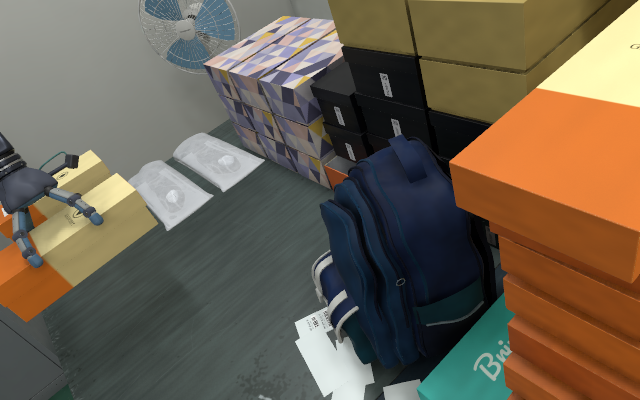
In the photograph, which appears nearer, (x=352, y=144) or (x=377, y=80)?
(x=377, y=80)

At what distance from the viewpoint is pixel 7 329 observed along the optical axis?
1724 mm

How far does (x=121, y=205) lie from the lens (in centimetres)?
87.2

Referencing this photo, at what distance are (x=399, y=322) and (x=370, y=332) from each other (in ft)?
0.144

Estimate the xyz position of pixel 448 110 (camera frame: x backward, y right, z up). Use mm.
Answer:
(-711, 198, 138)

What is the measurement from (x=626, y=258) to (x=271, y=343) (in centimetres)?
69.3

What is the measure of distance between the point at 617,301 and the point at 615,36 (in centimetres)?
20.2

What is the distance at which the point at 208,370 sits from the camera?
2.755 ft

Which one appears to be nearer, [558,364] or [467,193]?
[467,193]

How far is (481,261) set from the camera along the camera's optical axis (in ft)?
2.066

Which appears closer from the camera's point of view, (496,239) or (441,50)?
(441,50)

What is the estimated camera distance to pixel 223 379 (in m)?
0.815

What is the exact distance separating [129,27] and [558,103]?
213.5cm

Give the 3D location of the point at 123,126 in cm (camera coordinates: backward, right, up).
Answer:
(-218.1, -93.1, 34.8)

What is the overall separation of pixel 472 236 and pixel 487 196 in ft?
1.322

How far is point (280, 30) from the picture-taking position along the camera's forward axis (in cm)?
125.7

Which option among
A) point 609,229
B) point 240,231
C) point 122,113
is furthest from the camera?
point 122,113

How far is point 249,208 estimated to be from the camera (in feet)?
3.863

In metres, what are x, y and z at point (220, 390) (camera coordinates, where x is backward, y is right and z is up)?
(-0.800, -0.173, -0.331)

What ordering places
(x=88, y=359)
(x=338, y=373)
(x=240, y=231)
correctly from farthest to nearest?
(x=240, y=231)
(x=88, y=359)
(x=338, y=373)

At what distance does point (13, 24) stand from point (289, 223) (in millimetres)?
1522

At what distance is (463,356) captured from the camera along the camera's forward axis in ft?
2.055

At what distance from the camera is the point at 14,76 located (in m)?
1.853
